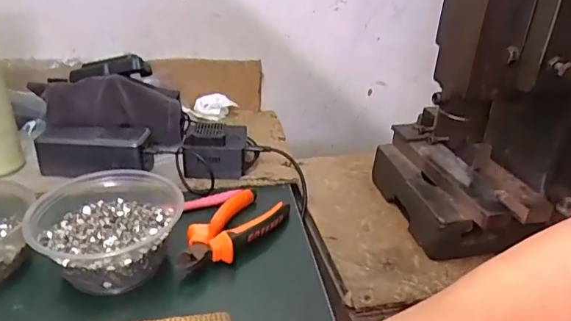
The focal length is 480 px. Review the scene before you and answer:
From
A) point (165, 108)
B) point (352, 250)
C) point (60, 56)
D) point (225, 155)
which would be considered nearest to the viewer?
point (352, 250)

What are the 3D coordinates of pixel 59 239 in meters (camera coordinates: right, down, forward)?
(-0.206, 0.072, 0.434)

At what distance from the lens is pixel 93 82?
621 millimetres

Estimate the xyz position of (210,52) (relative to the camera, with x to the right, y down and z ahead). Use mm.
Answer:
(-117, -168, 742)

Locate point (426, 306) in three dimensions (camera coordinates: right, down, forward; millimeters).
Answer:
(93, 96, 314)

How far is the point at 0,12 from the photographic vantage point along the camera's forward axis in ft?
2.19

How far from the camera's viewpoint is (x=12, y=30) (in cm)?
68.4

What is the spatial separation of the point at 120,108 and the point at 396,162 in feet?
1.20

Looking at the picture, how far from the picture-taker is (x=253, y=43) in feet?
2.42

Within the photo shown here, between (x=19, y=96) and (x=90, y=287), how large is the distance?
389 millimetres

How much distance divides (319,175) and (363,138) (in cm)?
21.1

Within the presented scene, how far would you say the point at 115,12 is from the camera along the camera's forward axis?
70.1 centimetres

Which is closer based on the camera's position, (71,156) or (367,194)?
(71,156)

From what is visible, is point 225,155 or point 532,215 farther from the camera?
point 225,155

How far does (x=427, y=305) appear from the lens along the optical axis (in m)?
0.32

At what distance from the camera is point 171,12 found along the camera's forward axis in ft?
2.32

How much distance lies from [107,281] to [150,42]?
1.422 ft

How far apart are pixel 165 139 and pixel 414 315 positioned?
0.45 metres

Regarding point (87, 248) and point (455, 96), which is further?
point (455, 96)

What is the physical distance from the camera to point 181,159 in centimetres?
57.3

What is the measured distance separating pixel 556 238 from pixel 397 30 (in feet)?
1.52

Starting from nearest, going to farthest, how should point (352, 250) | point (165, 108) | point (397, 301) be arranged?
point (397, 301) → point (352, 250) → point (165, 108)

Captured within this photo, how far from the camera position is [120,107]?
62.9 cm
